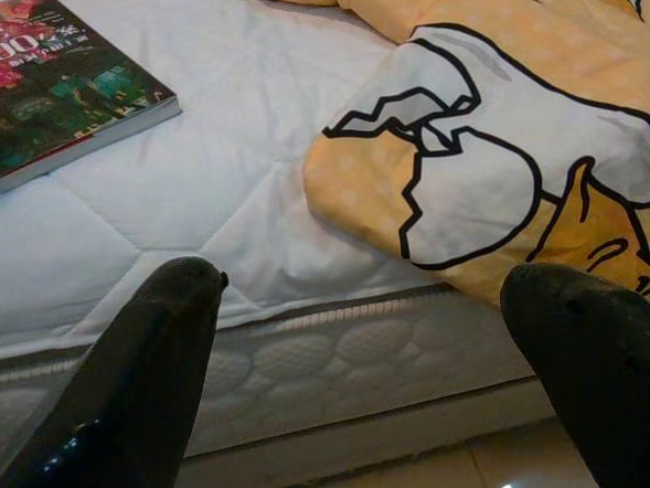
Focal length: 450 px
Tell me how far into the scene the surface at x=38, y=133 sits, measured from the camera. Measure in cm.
30.6cm

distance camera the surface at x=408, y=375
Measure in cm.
43.8cm

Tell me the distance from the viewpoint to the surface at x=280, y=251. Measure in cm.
31.3cm

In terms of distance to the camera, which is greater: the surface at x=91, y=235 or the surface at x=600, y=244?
the surface at x=600, y=244

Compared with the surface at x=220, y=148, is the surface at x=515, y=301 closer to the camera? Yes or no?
yes

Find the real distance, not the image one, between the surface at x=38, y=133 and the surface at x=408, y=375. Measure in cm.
36.7cm

